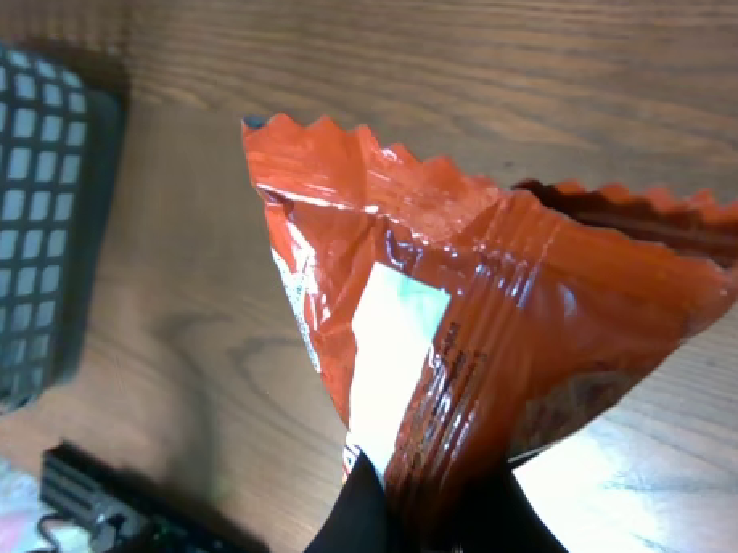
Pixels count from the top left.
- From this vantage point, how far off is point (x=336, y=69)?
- 41.5 cm
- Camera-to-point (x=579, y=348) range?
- 6.5 cm
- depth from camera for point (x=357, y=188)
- 8.1 cm
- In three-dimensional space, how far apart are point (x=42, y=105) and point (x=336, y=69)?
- 26.8 cm
